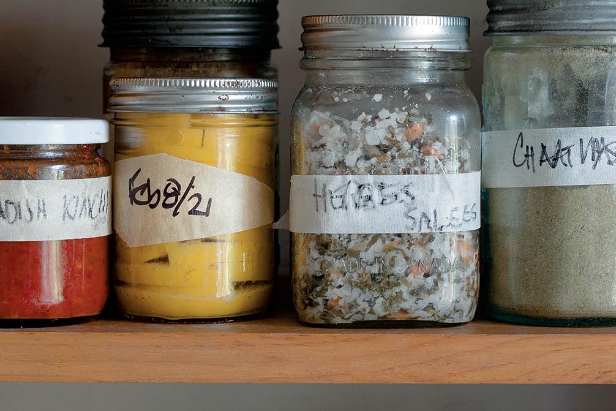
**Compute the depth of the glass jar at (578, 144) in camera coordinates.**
75.5 cm.

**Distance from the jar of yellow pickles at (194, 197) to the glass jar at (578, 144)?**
16.6 cm.

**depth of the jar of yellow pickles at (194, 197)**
76.5 cm.

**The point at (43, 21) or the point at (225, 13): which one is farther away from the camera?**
The point at (43, 21).

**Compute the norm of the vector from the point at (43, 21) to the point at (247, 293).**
22.3 cm.

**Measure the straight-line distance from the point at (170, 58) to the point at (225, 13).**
3.2 cm.

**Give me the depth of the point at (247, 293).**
78.4 cm.

